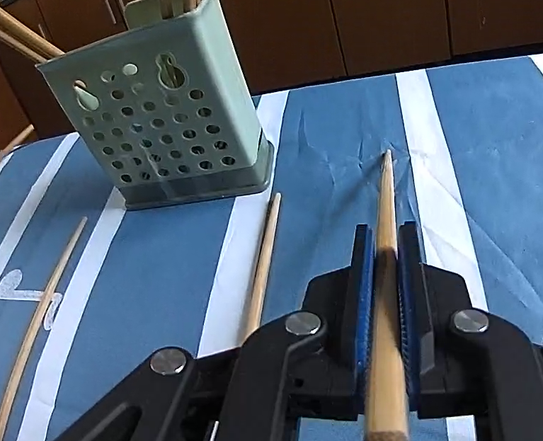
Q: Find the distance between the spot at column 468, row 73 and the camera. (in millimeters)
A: Approximately 352 mm.
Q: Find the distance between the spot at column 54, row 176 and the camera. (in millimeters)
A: Approximately 452 mm.
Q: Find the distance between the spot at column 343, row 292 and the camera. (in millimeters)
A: Approximately 99 mm.
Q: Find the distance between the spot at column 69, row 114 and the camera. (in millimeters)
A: Approximately 296 mm.
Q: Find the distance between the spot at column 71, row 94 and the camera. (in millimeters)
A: Approximately 280 mm.
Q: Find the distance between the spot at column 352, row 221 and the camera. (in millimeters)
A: Approximately 282 mm.
